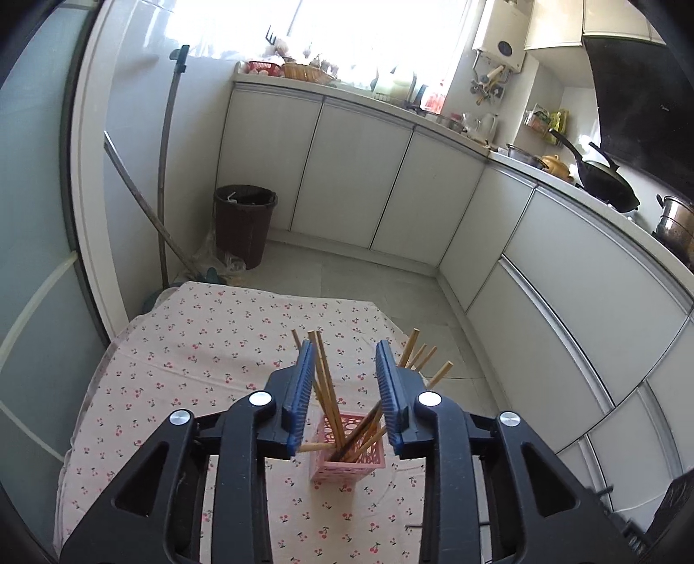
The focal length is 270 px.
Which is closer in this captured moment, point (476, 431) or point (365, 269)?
point (476, 431)

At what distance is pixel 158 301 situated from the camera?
56.6 centimetres

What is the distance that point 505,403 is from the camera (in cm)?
75.6

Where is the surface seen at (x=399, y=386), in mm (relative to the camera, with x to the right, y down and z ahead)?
(18, 36, 87)

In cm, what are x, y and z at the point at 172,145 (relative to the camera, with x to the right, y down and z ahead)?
(-52.1, -41.4, 59.6)

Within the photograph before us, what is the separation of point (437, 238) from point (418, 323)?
1.587ft

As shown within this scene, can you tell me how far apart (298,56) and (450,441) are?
1.807 meters

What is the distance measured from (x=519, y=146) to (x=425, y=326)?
4.025ft

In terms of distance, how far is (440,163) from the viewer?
42.69 inches

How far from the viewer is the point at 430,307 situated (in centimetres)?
124.1

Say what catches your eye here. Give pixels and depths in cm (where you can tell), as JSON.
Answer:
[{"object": "mop handle", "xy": [162, 173], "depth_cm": 48.0}, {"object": "brown waste bin", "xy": [243, 223], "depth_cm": 91.1}, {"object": "cherry-print tablecloth", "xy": [195, 347], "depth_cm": 41.2}, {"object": "wok", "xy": [607, 182]}, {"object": "pink perforated holder", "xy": [347, 451], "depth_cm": 29.3}]

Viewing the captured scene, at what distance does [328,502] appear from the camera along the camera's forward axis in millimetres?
274

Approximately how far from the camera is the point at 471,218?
46.26 inches

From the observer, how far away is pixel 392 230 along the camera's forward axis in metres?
1.283

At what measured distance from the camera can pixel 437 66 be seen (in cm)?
121.8

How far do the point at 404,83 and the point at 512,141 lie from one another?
28.39 inches

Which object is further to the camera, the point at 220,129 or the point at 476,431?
the point at 220,129

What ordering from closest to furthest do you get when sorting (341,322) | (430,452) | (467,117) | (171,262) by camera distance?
(430,452), (341,322), (171,262), (467,117)
